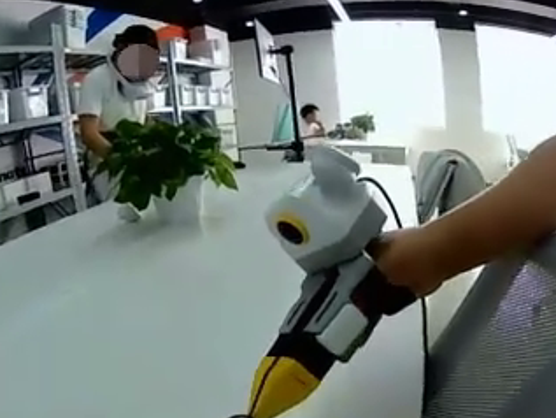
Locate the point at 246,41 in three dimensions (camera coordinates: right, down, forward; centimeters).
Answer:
(-45.7, -284.0, 578.5)

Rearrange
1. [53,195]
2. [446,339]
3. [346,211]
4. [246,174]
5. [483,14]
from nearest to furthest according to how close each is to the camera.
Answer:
1. [346,211]
2. [446,339]
3. [246,174]
4. [53,195]
5. [483,14]

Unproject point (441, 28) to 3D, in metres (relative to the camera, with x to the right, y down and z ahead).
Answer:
(2.596, -2.941, 4.999)

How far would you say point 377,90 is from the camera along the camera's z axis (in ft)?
17.937

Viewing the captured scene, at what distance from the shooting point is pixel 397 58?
5286 millimetres

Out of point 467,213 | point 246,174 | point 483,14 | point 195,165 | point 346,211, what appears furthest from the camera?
point 483,14

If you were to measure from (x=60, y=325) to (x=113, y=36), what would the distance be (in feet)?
12.782

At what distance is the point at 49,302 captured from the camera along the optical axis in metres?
0.542

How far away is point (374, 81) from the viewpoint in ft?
17.909

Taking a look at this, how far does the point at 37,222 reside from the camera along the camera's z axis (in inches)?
100.47

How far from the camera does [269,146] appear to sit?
230.8cm

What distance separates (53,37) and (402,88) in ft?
15.704

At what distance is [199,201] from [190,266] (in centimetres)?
32.3

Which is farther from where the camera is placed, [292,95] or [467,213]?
[292,95]

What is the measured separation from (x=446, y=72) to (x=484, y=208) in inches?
230.59

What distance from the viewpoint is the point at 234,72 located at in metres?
5.866

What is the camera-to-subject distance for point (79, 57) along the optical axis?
2.533 meters

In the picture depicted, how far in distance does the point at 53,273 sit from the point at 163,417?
53.9 cm

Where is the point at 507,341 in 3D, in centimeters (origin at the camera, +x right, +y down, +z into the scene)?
(21.5, 10.8, 27.7)

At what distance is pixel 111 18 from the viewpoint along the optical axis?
3358mm

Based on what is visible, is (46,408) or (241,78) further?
(241,78)

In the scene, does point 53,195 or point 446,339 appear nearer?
point 446,339

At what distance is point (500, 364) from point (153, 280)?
0.553m
